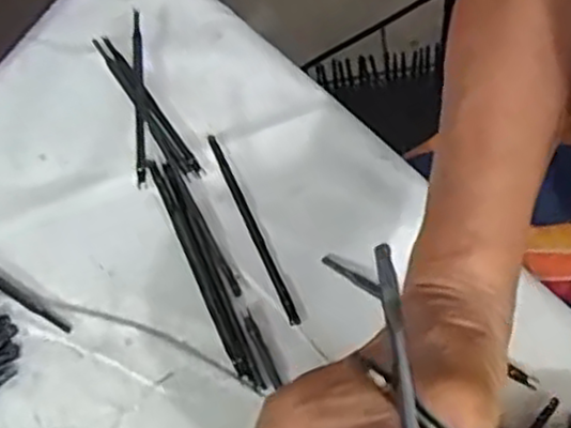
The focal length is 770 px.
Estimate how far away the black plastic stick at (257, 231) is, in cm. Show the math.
Edges: (210, 134), (298, 324)
Physical size: about 12.4 cm
Apparent size = sqrt((298 - 210)^2 + (324 - 134)^2) = 209 px
Distance from the camera = focal length * physical size / apparent size = 770 * 12.4 / 209 = 45.7 cm
